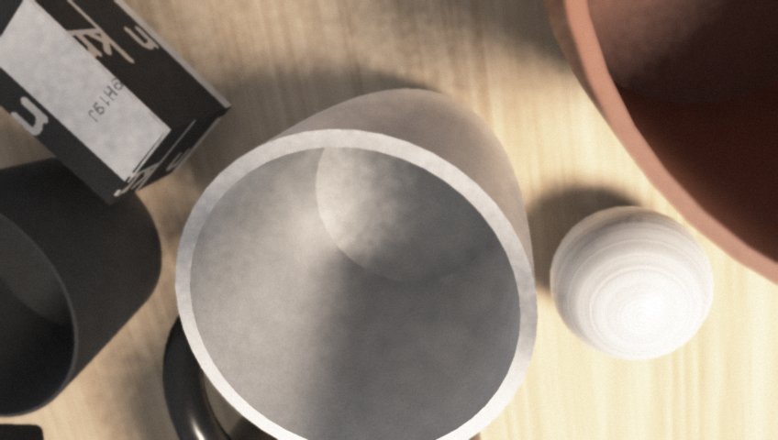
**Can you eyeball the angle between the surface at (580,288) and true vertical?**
41 degrees.

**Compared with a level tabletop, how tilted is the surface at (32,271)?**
0 degrees.

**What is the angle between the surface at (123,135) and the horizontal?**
0 degrees.

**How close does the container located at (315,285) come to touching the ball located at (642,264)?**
1 centimetre.

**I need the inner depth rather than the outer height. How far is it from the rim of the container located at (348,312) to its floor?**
8 centimetres.

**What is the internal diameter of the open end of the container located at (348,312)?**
7 centimetres.

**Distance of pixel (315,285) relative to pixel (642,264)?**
9 centimetres.

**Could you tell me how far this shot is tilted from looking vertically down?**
22 degrees.

